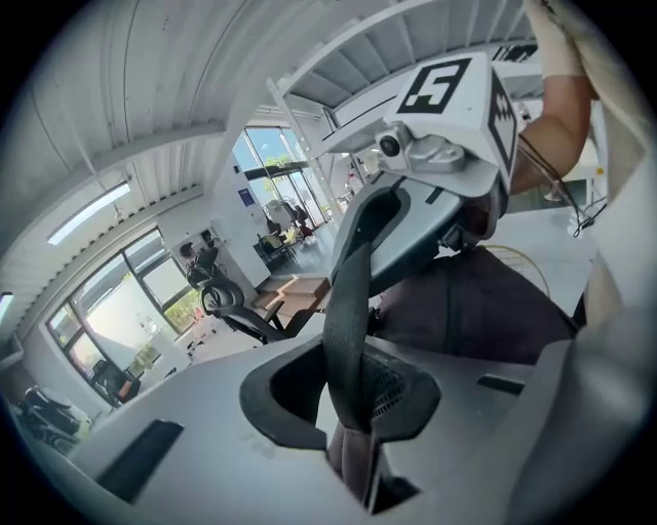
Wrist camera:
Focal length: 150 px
Input: From where this photo was taken, how far away is the spot at pixel (236, 299)?
Output: 0.58 metres
Input: How far is the spot at pixel (277, 199) beyond the spot at pixel (353, 150) as seen from the camera?
Output: 3.24 metres
Input: Does the spot at pixel (207, 198) appear closer to the camera than the spot at pixel (209, 160) in this picture?
Output: no
Input: Between the spot at pixel (201, 182) and the spot at pixel (236, 170), which is nearer the lens?
Output: the spot at pixel (201, 182)
Input: how far is it the spot at pixel (236, 170) to the spot at pixel (353, 150)
Output: 3.74 metres
Input: Between the spot at pixel (236, 299) and the spot at pixel (209, 160), what's the distance?
Output: 2.84 metres
